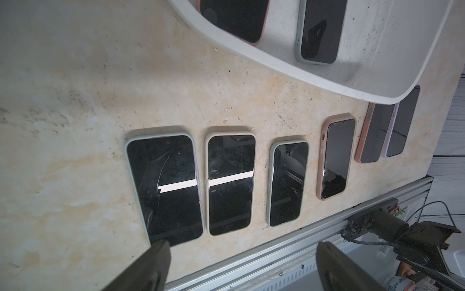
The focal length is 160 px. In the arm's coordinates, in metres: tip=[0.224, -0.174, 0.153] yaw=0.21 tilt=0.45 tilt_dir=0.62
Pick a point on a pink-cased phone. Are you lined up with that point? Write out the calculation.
Pink-cased phone: pixel (360, 146)
Spot straight below the gripper: (196, 166)
Gap right in the image ≈ 0.331 m
Gap up in the image ≈ -0.010 m, ignoring height (the point only appears above the landing spot because of the viewpoint)
Image right, in the arm's axes = (cos(yaw), sin(yaw)) = (cos(0.21), sin(0.21)) = (0.978, 0.208)
Image up, in the arm's axes = (-sin(yaw), cos(yaw)) = (-0.208, 0.978)
Move = gap right * image right + gap up * image up = 0.331 * (0.978, 0.208) + (-0.010) * (-0.208, 0.978) = (0.326, 0.059) m
Target = tip + move = (0.224, -0.174) + (0.326, 0.059) = (0.550, -0.115) m
Distance to move = sqrt(0.326^2 + 0.059^2) = 0.331 m
Lined up (within 0.02 m)? 0.331 >= 0.02, so no
